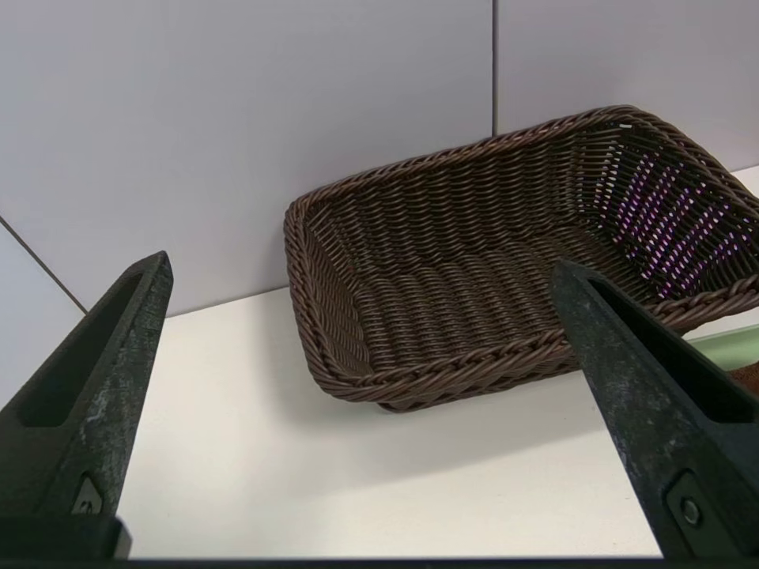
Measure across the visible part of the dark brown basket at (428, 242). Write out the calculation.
Physical size ≈ 29.8 cm
Opposite edges: (295, 317), (752, 195)
Size in the image = √((752 - 295)² + (317 - 195)²) = 473 px
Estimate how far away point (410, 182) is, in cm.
41.5
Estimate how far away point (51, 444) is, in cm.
6.8
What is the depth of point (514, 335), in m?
0.394
